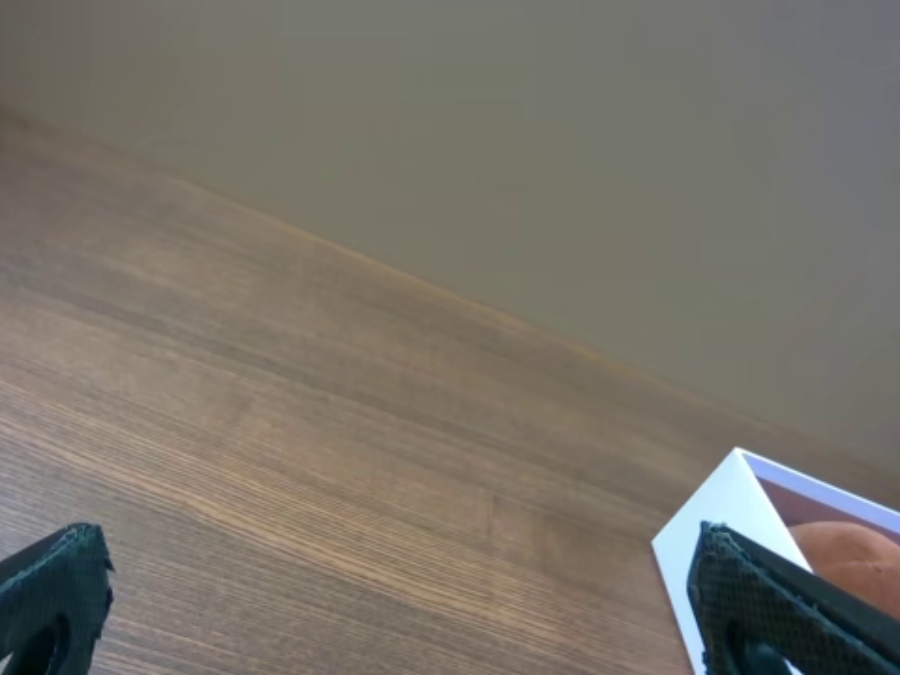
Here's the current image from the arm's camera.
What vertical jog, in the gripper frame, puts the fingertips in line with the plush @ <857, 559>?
18.1 centimetres down
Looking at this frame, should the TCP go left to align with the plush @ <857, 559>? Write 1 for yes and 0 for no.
0
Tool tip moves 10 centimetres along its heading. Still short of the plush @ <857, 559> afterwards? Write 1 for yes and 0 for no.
1
